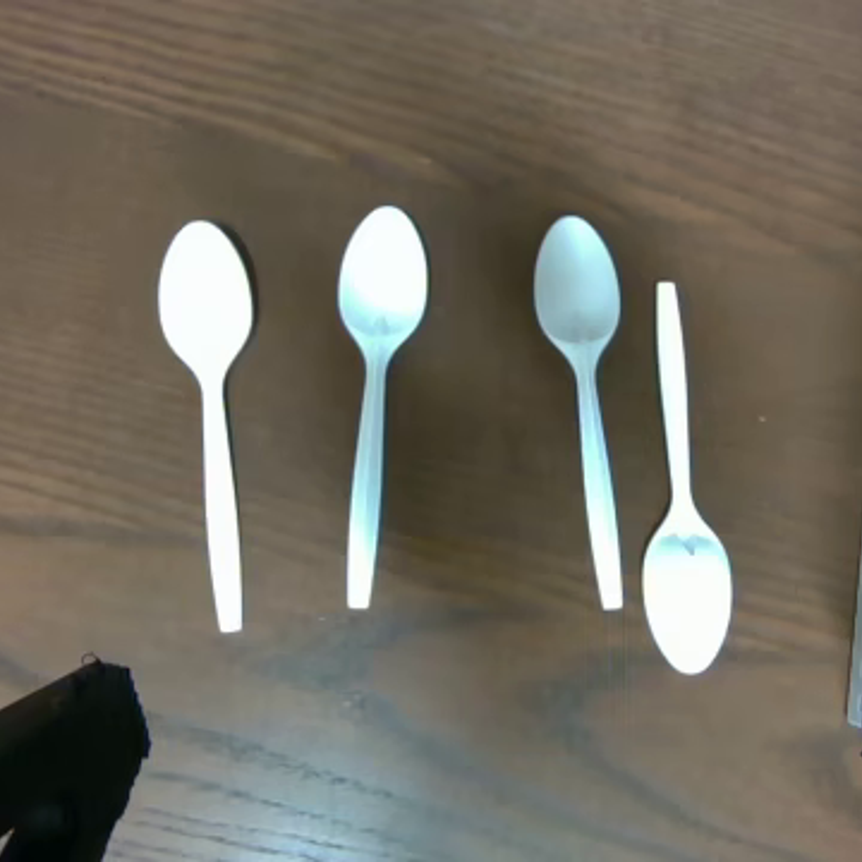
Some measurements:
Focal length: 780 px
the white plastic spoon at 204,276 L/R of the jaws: left
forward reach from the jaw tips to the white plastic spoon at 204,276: 25.0cm
